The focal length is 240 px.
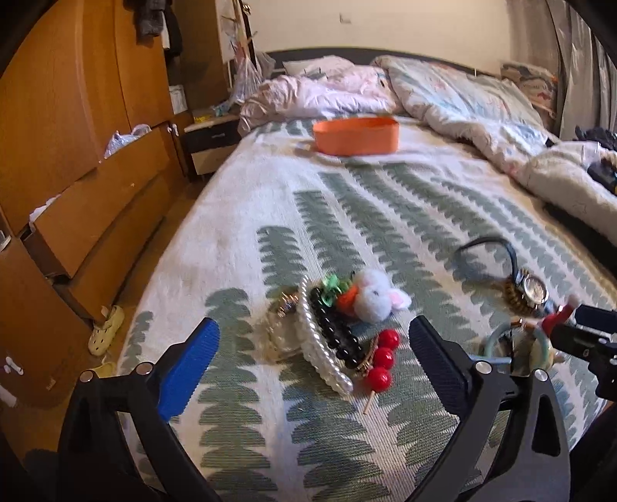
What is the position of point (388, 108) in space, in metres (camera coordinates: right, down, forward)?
(0.348, -0.631, 0.879)

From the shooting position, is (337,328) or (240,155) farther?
(240,155)

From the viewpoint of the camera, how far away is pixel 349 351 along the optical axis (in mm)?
150

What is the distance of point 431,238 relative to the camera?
0.259 meters

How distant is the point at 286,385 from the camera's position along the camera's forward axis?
15.0 cm

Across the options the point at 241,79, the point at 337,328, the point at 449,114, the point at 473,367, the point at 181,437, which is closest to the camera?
the point at 473,367

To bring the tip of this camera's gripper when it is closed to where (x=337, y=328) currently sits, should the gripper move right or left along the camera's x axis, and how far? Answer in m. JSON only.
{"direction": "right", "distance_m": 0.023}

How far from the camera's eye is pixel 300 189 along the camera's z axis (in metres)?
0.380

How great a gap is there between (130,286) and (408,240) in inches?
41.86

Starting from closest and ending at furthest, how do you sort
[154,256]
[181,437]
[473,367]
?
[473,367]
[181,437]
[154,256]

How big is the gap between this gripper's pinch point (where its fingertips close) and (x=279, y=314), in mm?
53

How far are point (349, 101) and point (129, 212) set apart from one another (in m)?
1.014

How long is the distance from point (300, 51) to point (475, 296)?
1.794 meters

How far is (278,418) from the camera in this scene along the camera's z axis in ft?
0.416

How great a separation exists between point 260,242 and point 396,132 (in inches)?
15.43

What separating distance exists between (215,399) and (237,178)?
0.408m

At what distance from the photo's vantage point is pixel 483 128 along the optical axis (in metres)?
0.456

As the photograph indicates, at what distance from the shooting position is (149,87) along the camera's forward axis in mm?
887

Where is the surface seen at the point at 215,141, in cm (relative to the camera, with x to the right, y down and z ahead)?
(-62.2, -72.2, 136.3)

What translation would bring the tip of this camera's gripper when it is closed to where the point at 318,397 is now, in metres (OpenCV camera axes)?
(0.006, 0.065, 0.011)

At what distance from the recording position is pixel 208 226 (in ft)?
1.065

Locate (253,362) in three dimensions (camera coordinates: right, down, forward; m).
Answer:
(-0.043, 0.085, 0.165)

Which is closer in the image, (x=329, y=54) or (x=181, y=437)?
(x=181, y=437)

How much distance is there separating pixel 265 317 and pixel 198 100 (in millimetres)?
1907

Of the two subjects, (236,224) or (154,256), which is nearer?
(236,224)

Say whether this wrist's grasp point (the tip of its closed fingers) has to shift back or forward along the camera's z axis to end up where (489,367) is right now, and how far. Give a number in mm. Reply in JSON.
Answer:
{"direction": "back", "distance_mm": 72}

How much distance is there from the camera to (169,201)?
3.677ft
